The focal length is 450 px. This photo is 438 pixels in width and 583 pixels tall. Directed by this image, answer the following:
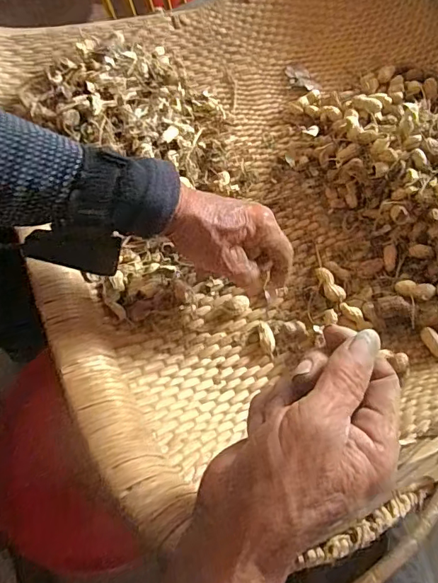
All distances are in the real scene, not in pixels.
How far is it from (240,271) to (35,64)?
408 millimetres

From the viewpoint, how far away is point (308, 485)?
226 mm

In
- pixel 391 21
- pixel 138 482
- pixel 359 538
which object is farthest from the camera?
pixel 391 21

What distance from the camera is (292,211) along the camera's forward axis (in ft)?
1.678

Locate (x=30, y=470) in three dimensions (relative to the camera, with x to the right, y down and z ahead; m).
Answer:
(-0.252, 0.230, 0.778)

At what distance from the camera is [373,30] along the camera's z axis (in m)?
0.554

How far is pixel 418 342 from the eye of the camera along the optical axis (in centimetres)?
44.2

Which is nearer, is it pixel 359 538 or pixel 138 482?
pixel 359 538

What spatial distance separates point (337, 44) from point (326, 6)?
2.61 inches

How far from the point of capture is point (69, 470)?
2.556 feet

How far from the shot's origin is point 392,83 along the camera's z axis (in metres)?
0.519

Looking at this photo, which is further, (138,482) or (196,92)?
(196,92)

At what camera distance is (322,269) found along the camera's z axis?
0.470 m

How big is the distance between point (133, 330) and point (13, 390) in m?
0.447

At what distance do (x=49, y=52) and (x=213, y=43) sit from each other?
212 mm

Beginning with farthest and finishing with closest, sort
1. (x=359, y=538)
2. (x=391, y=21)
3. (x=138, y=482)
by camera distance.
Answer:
(x=391, y=21), (x=138, y=482), (x=359, y=538)

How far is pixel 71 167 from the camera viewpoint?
33.5 cm

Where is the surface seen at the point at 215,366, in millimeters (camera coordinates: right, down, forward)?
(3, 61, 461)

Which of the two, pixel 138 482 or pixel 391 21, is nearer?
pixel 138 482

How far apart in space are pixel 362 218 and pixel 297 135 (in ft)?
0.465

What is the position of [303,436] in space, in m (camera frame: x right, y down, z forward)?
(0.042, 0.062, 0.227)

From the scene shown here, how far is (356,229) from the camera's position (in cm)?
48.8

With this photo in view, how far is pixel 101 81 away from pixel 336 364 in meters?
0.437
